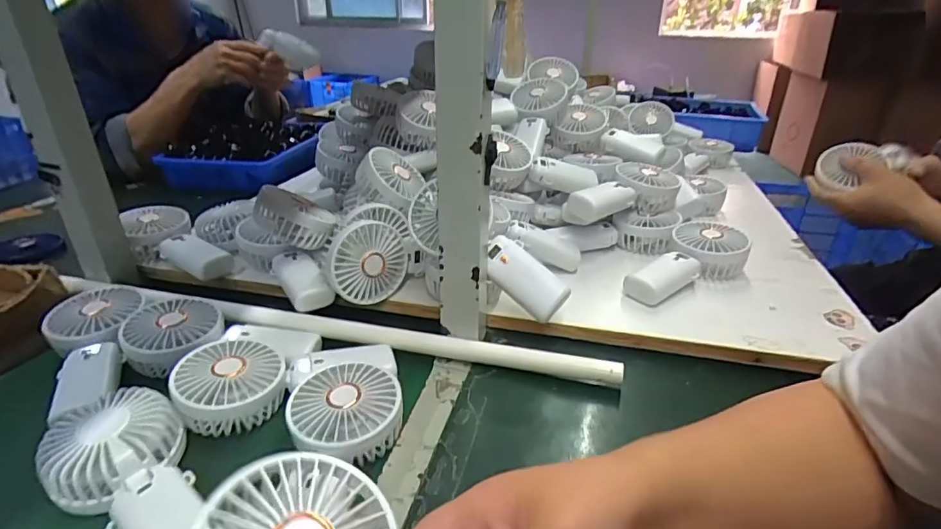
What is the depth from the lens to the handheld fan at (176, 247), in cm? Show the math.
Edge pixels: (122, 225), (234, 257)
Actual size across the view: about 14.4 cm
Size in pixels = sqrt((234 - 122)^2 + (257 - 225)^2) = 116 px
Focal length: about 500 px
Depth = focal length * actual size / size in pixels = 500 * 14.4 / 116 = 62.1 cm
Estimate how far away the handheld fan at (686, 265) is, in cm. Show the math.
Edge pixels: (622, 284), (750, 240)
Actual size across the view: about 16.0 cm
Size in pixels = sqrt((750 - 622)^2 + (284 - 240)^2) = 135 px
Depth = focal length * actual size / size in pixels = 500 * 16.0 / 135 = 59.3 cm
